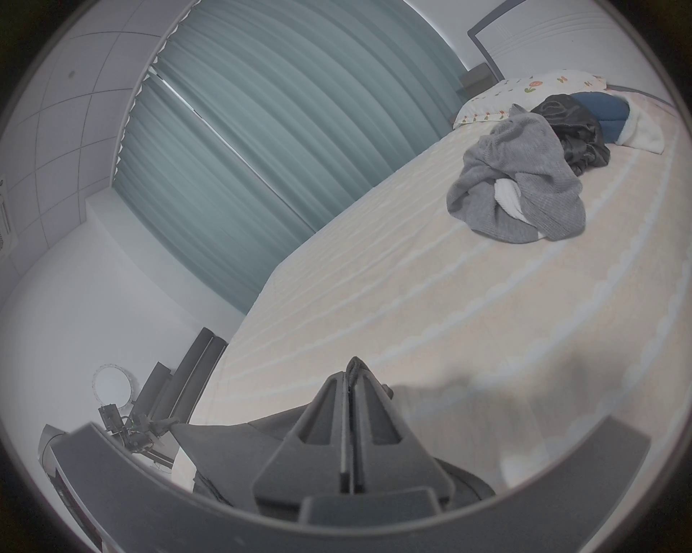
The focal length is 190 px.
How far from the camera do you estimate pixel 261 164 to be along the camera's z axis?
1280 mm

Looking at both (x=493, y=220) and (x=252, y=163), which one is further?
(x=252, y=163)

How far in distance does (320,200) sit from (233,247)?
108.1 centimetres

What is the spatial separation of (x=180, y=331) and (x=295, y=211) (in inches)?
74.63

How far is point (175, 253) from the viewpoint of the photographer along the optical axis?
5.899 ft

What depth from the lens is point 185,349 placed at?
1617 millimetres

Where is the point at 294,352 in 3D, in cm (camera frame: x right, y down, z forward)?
(-11.3, 16.4, 38.3)

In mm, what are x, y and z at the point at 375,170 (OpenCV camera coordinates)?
(212, -777, 1248)

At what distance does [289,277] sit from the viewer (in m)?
0.90

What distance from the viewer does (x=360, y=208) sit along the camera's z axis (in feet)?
2.84

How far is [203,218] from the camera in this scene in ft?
5.15

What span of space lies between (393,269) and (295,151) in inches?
53.37

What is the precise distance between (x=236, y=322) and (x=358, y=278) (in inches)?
98.38

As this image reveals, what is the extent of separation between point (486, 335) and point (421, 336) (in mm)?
75

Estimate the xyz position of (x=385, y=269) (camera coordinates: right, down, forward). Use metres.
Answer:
(0.077, -0.015, 0.359)

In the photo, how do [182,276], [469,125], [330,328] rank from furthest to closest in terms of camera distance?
1. [182,276]
2. [469,125]
3. [330,328]

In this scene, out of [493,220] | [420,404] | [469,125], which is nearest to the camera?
[420,404]

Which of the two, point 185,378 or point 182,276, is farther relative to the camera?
point 182,276

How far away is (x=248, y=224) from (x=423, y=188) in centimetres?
159.6

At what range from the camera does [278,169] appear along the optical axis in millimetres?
1297

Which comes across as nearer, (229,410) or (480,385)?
(480,385)

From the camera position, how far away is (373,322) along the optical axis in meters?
0.28

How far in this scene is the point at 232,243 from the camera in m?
1.74
